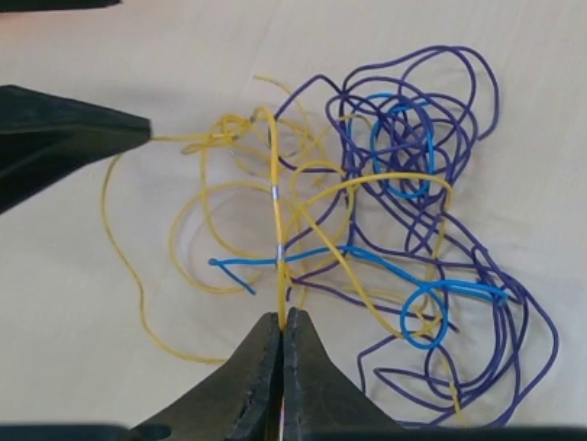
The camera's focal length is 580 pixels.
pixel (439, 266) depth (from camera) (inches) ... 10
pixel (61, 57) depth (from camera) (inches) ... 16
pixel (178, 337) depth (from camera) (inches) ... 12
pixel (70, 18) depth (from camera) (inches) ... 17
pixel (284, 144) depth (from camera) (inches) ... 12
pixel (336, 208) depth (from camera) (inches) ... 11
